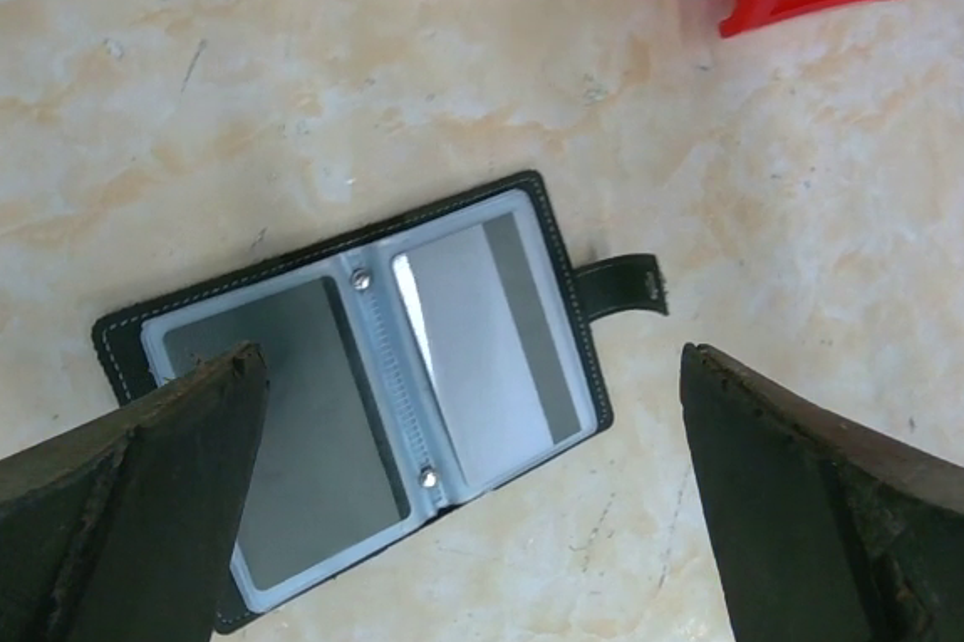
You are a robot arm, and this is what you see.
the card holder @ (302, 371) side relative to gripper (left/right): left
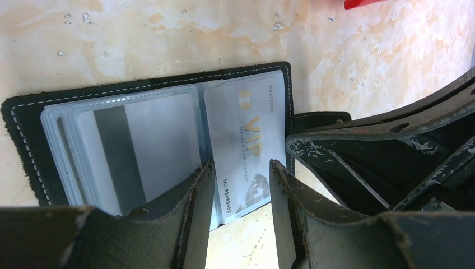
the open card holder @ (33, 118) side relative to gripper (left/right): left
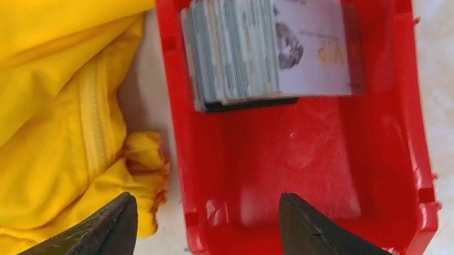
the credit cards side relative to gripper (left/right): right
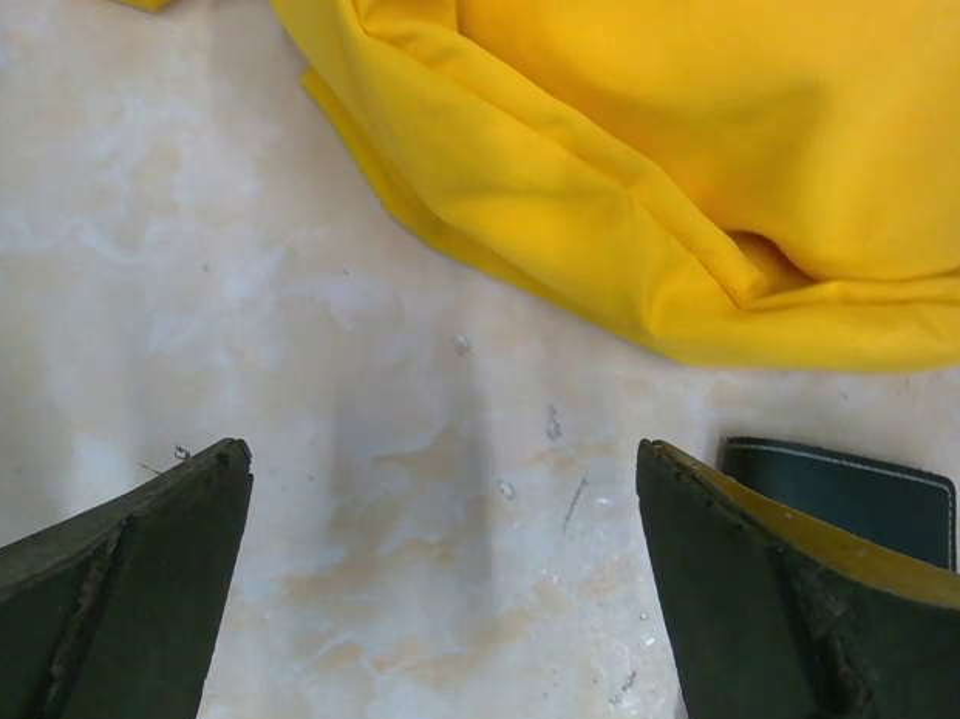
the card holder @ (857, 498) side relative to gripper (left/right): right
